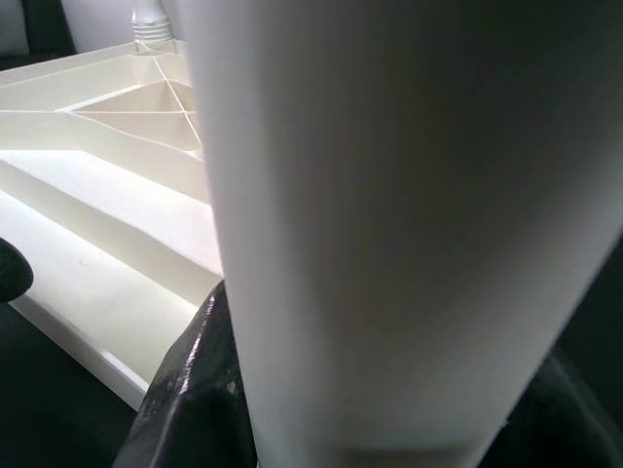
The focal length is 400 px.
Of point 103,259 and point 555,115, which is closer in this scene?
point 555,115

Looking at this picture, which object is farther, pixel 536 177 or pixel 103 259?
pixel 103 259

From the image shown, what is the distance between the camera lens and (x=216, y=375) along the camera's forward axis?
0.190 feet

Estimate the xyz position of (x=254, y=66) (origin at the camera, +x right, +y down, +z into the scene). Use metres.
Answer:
(-0.006, -0.018, 0.044)

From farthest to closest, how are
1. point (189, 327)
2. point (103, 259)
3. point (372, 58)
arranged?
1. point (103, 259)
2. point (189, 327)
3. point (372, 58)

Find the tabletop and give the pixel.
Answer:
(108, 196)

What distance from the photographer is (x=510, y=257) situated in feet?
0.161

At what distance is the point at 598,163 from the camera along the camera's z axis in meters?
0.045

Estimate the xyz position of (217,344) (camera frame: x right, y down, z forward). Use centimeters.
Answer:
(-1.5, 1.8, 6.2)

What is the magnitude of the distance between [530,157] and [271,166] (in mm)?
29

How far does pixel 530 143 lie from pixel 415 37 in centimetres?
1.7

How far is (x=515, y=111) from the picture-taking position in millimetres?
40

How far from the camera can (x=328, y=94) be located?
41 mm

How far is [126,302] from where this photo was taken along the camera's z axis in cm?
18.9

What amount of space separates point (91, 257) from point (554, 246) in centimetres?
22.6

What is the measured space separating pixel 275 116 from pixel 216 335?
3.7 cm

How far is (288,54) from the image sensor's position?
0.135 ft

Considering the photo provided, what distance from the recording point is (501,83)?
0.128 feet
